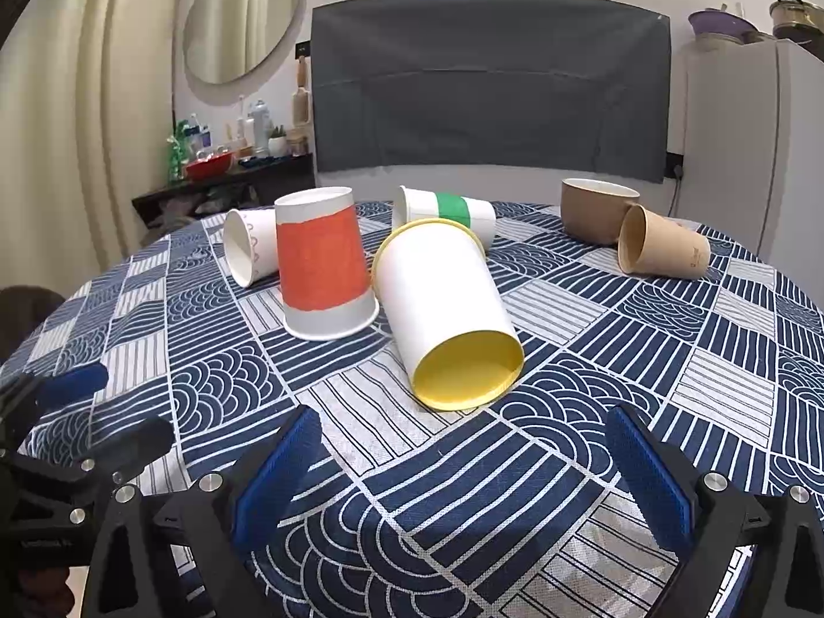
[request] In this photo, which way must the tan cup at <661, 251> travel vertically to reach the grey cloth-covered board at <488, 93>: up or down? Answer in JSON.
[reply] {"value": "up"}
[request] To place the plain white cup at <250, 248> at the horizontal centre of the image, should we move it left or right? Answer in JSON.
[reply] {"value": "right"}
[request] The orange-banded cup at <325, 271> stays put while the brown cup at <598, 208> is moved to it. Is that move closer to the camera or farther from the camera? Answer in JSON.
[reply] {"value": "closer"}
[request] Is the width of the yellow-rimmed white cup at <448, 312> shorter than 10cm? Answer in JSON.
[reply] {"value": true}
[request] Moving the grey cloth-covered board at <488, 93> so it sits at the orange-banded cup at <325, 271>: farther from the camera, or closer to the camera? Answer in JSON.
[reply] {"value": "closer"}
[request] which way does the yellow-rimmed white cup at <448, 312> move in the image to get to the grey cloth-covered board at <488, 93>, up or down? Answer in JSON.
[reply] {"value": "up"}
[request] Quick one: in the image, is the grey cloth-covered board at <488, 93> down or up from the plain white cup at <250, 248>? Answer in JSON.
[reply] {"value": "up"}
[request] From the camera's view, does the brown cup at <598, 208> sit to the right or to the left of the yellow-rimmed white cup at <448, 312>? Answer in JSON.
[reply] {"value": "right"}
